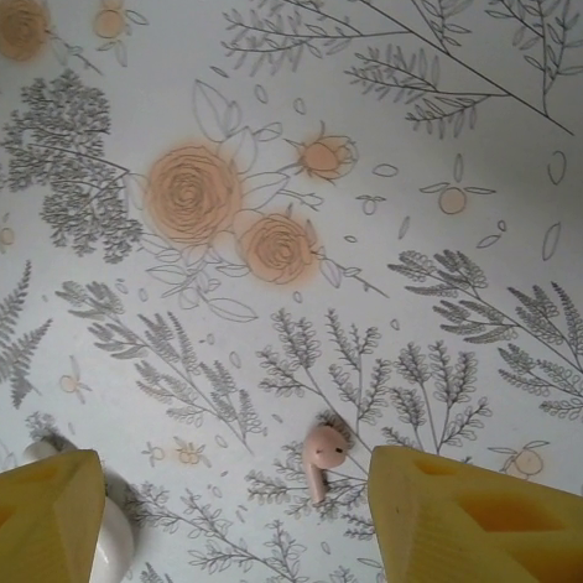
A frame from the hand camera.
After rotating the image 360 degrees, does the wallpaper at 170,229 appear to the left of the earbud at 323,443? yes
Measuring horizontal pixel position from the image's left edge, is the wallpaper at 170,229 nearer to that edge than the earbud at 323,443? yes
